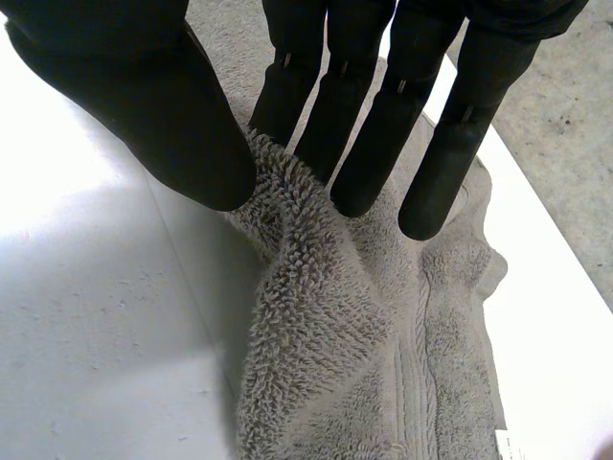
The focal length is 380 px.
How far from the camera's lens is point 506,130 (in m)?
0.557

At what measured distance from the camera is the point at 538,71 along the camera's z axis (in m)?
0.515

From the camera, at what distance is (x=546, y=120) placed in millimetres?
518

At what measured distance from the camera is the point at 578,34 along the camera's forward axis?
0.481 meters

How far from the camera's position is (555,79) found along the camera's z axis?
503 millimetres

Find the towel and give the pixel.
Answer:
(326, 335)

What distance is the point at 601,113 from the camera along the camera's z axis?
18.80 inches

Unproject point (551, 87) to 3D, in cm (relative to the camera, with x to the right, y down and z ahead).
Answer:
(33.7, -18.9, 50.8)

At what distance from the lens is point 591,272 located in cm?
51.1

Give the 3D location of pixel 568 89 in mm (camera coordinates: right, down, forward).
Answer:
(352, -182, 495)

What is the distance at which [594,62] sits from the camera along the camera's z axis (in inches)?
18.68
